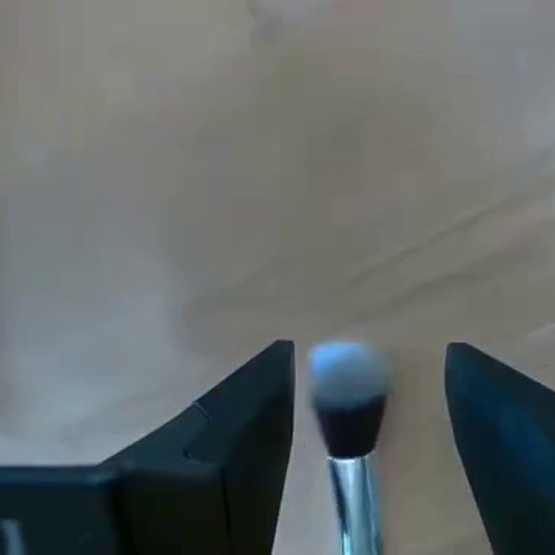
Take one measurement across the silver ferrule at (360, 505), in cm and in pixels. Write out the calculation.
Real size ≈ 1.0 cm
Opposite edges: (338, 508), (378, 503)
Size in pixels = √((378 − 338)² + (508 − 503)²) = 40 px
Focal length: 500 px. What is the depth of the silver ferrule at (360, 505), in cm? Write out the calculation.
Distance from the camera = focal length × real size / size in pixels = 500 × 1.0 / 40 = 12.5 cm
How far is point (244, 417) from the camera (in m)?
0.069
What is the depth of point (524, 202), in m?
0.106
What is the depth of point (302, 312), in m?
0.116
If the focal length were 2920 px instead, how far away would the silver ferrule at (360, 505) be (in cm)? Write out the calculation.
Distance from the camera = focal length × real size / size in pixels = 2920 × 1.0 / 40 = 73.0 cm
